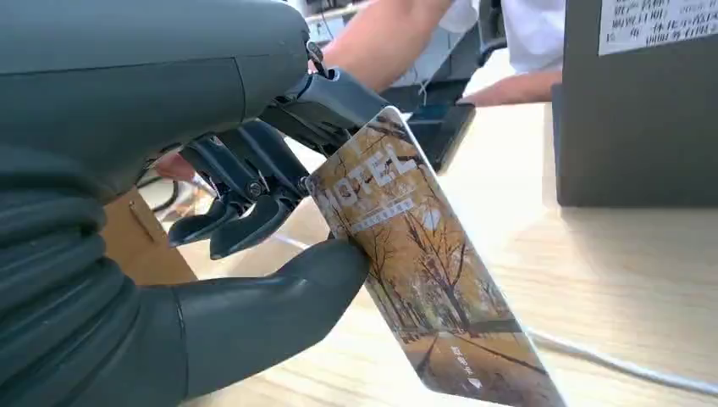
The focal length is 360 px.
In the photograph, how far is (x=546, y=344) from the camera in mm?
199

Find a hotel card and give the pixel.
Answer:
(424, 264)
